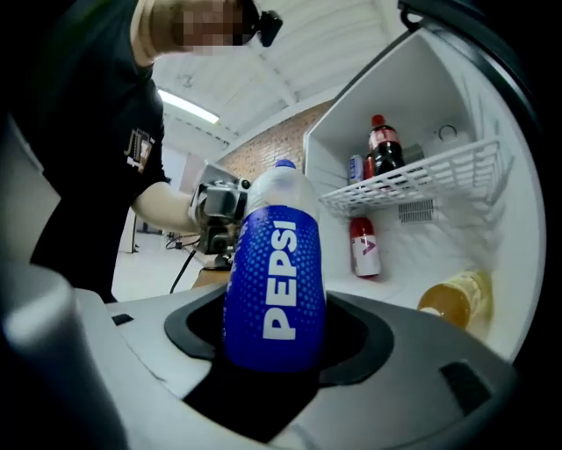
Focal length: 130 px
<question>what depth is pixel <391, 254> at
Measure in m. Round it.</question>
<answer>about 0.28 meters</answer>
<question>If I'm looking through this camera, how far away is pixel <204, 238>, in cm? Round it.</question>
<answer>about 18 centimeters</answer>
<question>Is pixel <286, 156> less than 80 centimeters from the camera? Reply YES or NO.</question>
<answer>NO</answer>
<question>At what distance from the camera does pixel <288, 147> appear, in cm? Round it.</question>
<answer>about 143 centimeters</answer>
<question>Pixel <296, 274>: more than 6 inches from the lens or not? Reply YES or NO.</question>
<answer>NO</answer>
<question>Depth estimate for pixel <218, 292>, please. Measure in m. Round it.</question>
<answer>about 0.07 meters</answer>
